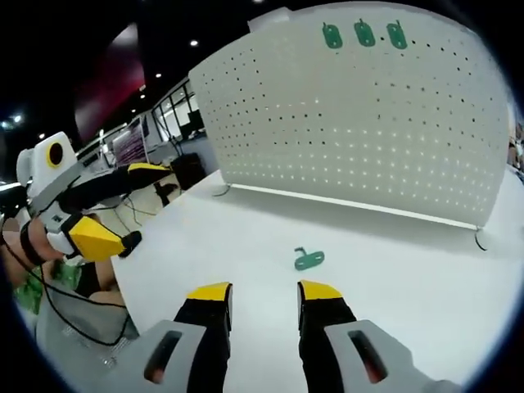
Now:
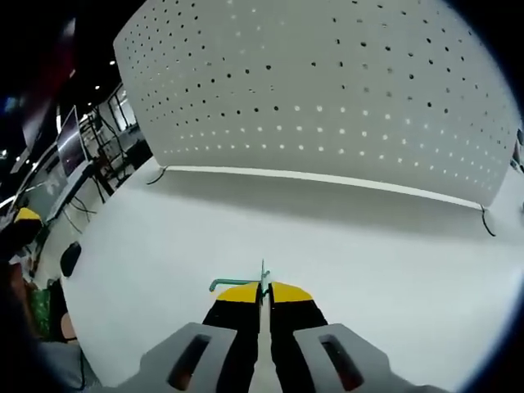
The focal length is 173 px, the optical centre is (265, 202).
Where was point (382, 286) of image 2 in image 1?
[382, 270]
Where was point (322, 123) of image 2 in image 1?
[352, 168]
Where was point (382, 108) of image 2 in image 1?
[390, 159]
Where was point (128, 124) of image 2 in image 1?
[171, 135]
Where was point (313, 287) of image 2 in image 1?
[339, 266]
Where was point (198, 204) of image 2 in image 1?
[265, 214]
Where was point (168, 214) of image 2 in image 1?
[239, 219]
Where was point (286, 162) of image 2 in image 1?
[328, 192]
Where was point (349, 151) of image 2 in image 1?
[368, 186]
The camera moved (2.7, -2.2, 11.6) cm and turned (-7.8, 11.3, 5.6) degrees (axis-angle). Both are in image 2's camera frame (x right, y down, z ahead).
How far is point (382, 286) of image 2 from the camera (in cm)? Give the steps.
Match in image 1: (382, 270)
Lens distortion: too large to triangulate
Estimated depth ≈ 11.4 cm
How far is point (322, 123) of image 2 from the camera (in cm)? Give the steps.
Match in image 1: (352, 168)
Lens distortion: too large to triangulate
Estimated depth ≈ 17.3 cm
